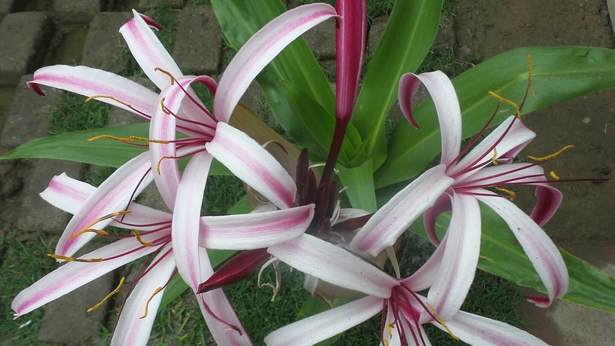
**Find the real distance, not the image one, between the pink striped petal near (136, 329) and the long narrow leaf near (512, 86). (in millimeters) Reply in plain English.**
The distance from the pink striped petal near (136, 329) to the long narrow leaf near (512, 86) is 447 millimeters.

